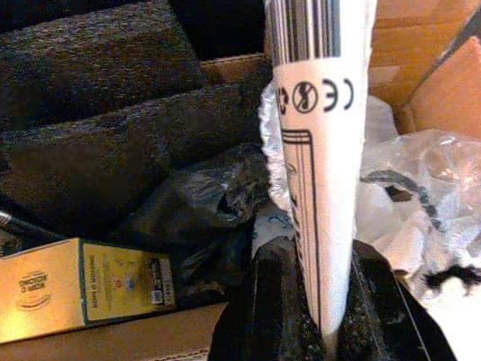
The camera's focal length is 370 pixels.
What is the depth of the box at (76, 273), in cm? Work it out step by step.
Actual span ≈ 7.4 cm
Edge pixels: (70, 240), (86, 325)
Apparent span = √((86 - 70)² + (325 - 240)²) = 86 px
Depth = focal length · actual span / apparent span = 370 · 7.4 / 86 = 31.8 cm
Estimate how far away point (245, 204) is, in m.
0.301
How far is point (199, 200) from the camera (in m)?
0.276
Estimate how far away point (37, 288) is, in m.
0.314
